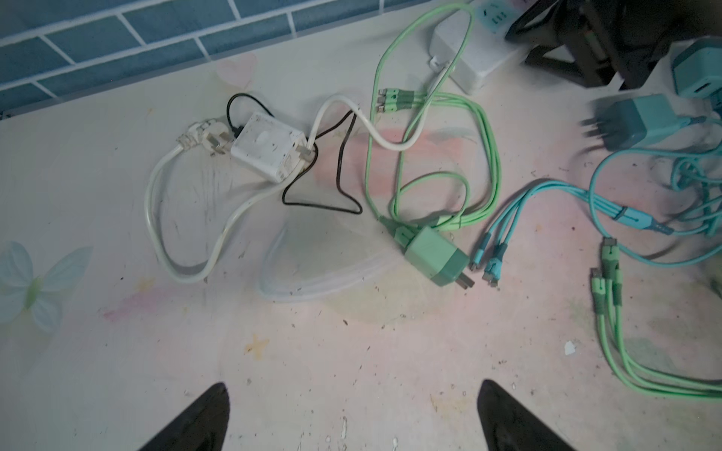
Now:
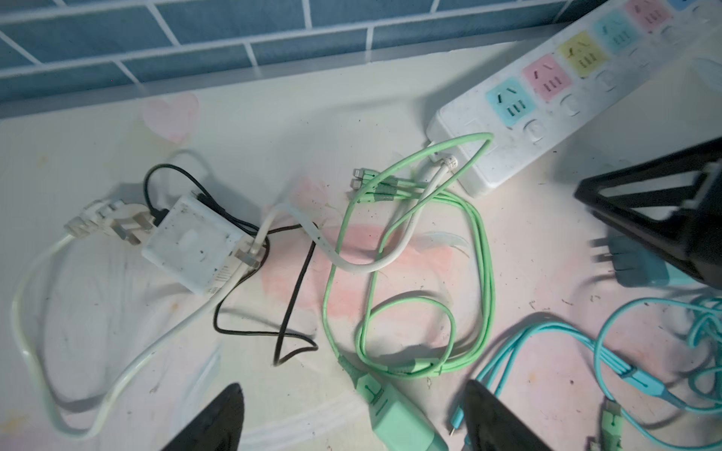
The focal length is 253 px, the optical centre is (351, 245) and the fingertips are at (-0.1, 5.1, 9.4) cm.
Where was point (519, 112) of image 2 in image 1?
[501, 20]
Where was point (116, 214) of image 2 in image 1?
[210, 128]
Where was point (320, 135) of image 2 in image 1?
[348, 67]
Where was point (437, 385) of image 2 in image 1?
[459, 238]
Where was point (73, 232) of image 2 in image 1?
[182, 144]
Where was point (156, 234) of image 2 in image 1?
[240, 136]
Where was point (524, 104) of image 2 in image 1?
[505, 14]
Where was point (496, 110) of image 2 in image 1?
[483, 21]
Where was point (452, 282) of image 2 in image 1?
[464, 163]
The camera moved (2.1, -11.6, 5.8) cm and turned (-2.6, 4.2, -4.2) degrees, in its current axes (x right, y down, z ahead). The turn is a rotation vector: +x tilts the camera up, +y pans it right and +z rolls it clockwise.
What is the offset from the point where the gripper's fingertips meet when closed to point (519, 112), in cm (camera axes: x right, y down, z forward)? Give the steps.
In image 1: (501, 20)
Lens distortion: small, but non-square pixels can throw off triangulation
Depth ≈ 21.5 cm
Right of the camera ≈ 14.3 cm
Down from the camera ≈ -10.6 cm
Offset = (right, down, depth) − fingertips = (14.3, -10.6, 21.5) − (-0.1, 5.1, 9.4) = (14.4, -15.7, 12.1) cm
Would the fingertips close on that exact spot? no
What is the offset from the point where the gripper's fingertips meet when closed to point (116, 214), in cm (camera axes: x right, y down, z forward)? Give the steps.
In image 1: (210, 128)
Lens distortion: small, but non-square pixels can throw off triangulation
Depth ≈ 20.0 cm
Right of the camera = (x − centre x) × depth / focal length = (116 − 351) × 20.0 / 253 = -18.6 cm
Down from the camera = (y − centre y) × depth / focal length = (214 − 245) × 20.0 / 253 = -2.5 cm
Offset = (right, down, depth) − fingertips = (-18.6, -2.5, 20.0) − (-0.1, 5.1, 9.4) = (-18.5, -7.6, 10.6) cm
Would the fingertips close on that exact spot? no
